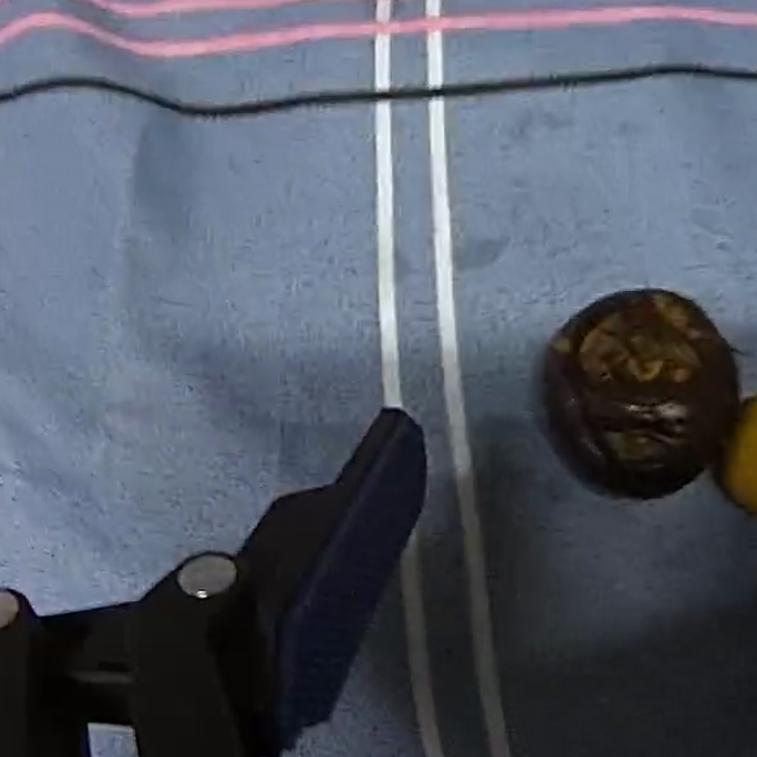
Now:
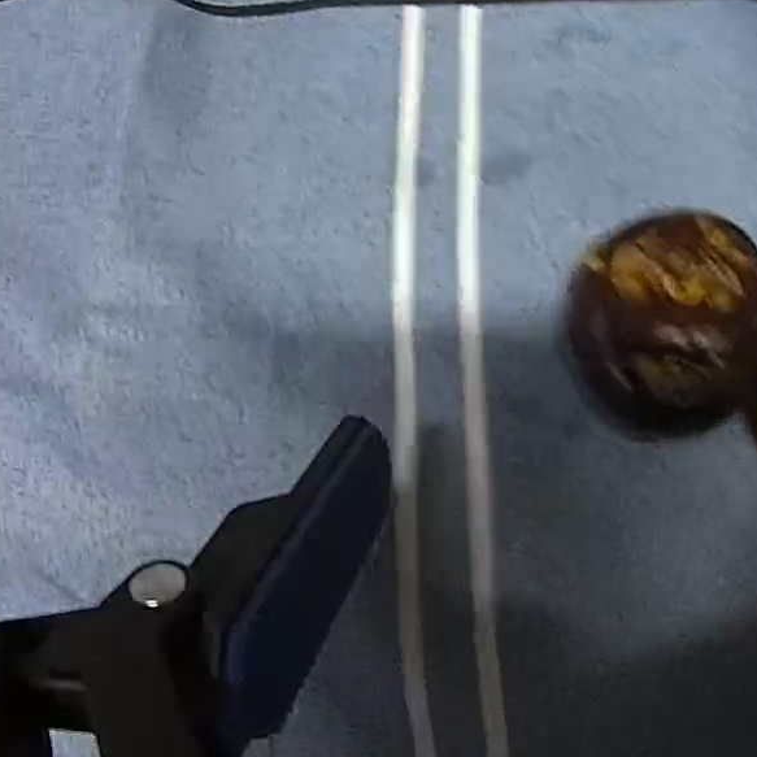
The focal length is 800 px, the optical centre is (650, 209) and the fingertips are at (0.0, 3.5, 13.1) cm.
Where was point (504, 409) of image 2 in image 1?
[490, 477]
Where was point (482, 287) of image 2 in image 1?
[463, 370]
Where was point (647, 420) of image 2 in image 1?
[620, 486]
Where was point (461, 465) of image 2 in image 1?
[456, 525]
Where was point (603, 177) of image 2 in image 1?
[568, 259]
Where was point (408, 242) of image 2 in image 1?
[393, 331]
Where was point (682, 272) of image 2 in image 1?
[644, 352]
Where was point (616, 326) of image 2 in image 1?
[587, 406]
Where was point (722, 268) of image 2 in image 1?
[681, 344]
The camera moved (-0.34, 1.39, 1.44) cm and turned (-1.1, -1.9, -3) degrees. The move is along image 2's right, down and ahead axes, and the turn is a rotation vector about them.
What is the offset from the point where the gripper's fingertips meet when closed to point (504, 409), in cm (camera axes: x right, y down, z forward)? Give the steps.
Same point in image 1: (490, 477)
Lens distortion: too large to triangulate
Depth: about 14.5 cm
Right of the camera = (x - centre x) * depth / focal length = (504 - 650) * 14.5 / 800 = -2.6 cm
Down from the camera = (y - centre y) * depth / focal length = (409 - 209) * 14.5 / 800 = 3.6 cm
From the fingertips = (right, down, depth) - fingertips = (-2.6, 3.6, 14.5) - (0.0, 3.5, 13.1) = (-2.6, 0.1, 1.4) cm
If I closed now, would that point be between the fingertips? maybe
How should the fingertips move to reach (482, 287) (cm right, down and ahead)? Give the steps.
Same point in image 1: (463, 370)
Lens distortion: small
Without the rotation = (463, 370) rotated by (1.1, 1.9, 3) degrees = (484, 344)
Shift in y = 344 - 287 = 57 px
Pixels from centre = 344 - 209 = 135 px
Depth = (focal length * move down - pixels from centre * move ahead) / shift = (800 * 1.39 - 135 * 1.44) / 57 = (1112 - 194.4) / 57 = 917.6 / 57 = 16.1 cm
Right of the camera = (x - centre x) * depth / focal length = (482 - 650) * 16.1 / 800 = -3.4 cm
Down from the camera = (y - centre y) * depth / focal length = (287 - 209) * 16.1 / 800 = 1.6 cm
From the fingertips = (right, down, depth) - fingertips = (-3.4, 1.6, 16.1) - (0.0, 3.5, 13.1) = (-3.4, -1.9, 3.0) cm
If I closed now, would that point be between the fingertips? no
